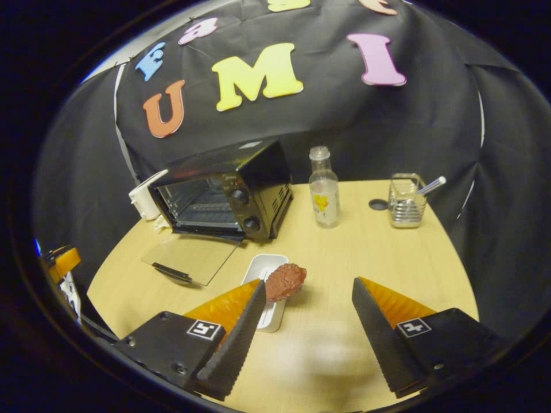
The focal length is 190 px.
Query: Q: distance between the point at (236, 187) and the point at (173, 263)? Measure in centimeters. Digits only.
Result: 30.6
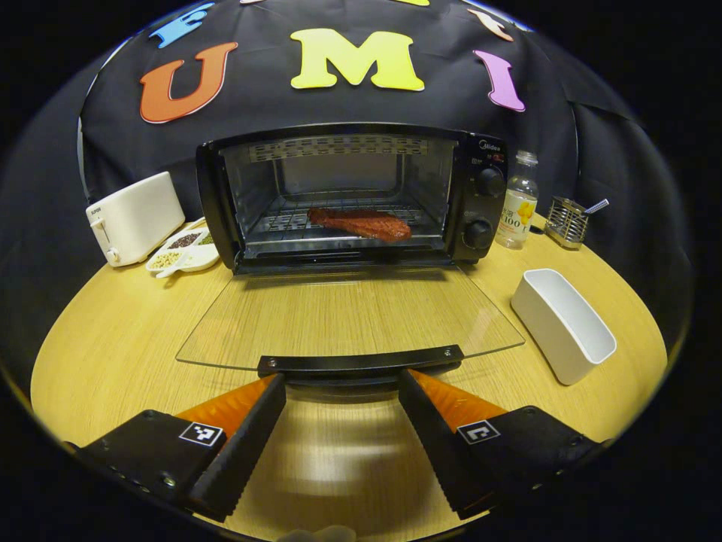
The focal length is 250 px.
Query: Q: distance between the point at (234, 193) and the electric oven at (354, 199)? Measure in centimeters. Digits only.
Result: 22.9
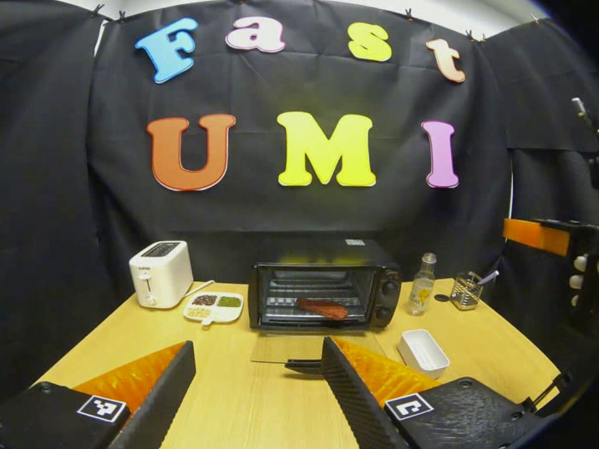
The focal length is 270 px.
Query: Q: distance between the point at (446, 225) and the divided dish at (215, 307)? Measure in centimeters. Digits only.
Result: 89.3
